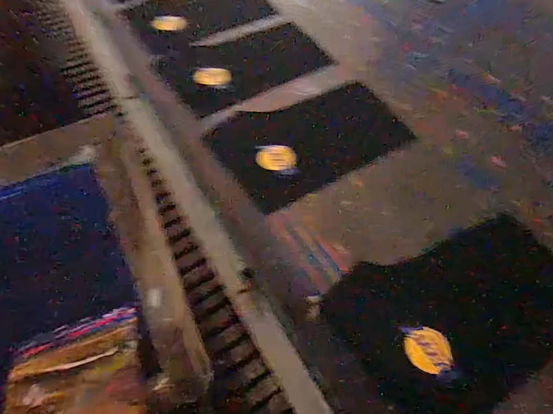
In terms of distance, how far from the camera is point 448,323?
485mm

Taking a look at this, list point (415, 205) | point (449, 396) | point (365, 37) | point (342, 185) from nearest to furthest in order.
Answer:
point (449, 396) < point (415, 205) < point (342, 185) < point (365, 37)

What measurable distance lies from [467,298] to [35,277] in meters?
0.519

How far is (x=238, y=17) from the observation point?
95.1 centimetres

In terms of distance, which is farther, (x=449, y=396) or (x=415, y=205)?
(x=415, y=205)

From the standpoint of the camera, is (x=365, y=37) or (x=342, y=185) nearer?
(x=342, y=185)

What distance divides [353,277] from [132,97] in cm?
59.6

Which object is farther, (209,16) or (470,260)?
(209,16)

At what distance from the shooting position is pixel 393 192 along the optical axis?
580 millimetres

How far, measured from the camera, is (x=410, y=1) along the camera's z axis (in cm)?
98.9

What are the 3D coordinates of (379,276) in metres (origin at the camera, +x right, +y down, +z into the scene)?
(0.155, 0.105, 0.548)

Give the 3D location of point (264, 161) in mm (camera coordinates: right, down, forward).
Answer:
(-23, -84, 677)

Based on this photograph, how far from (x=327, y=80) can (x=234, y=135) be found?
0.825 feet

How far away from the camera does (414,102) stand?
0.717m

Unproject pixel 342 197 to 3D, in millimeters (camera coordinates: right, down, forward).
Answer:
(111, -15, 614)

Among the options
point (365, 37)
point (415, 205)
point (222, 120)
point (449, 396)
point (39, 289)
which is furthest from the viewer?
point (365, 37)

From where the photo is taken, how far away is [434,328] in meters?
0.494

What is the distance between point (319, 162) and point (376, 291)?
0.250 meters

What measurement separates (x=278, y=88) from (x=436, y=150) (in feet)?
1.221

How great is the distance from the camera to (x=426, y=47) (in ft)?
2.813

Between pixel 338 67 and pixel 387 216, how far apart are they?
1.376 ft

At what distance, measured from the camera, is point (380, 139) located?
67.2cm

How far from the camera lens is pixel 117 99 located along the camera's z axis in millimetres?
777
